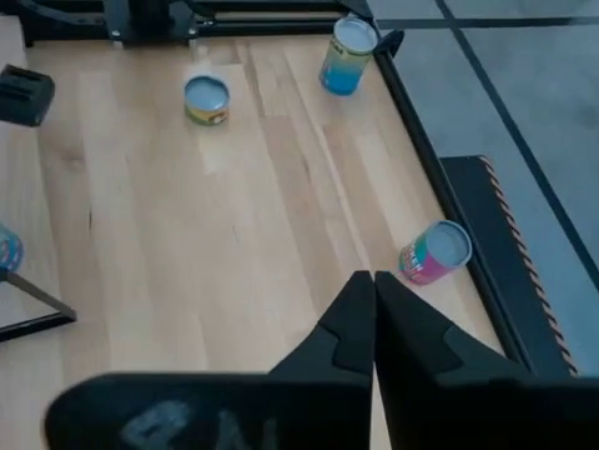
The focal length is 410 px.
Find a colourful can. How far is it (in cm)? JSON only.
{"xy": [438, 251], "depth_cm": 50.4}
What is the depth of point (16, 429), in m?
0.389
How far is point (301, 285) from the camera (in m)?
0.523
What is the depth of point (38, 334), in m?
0.425
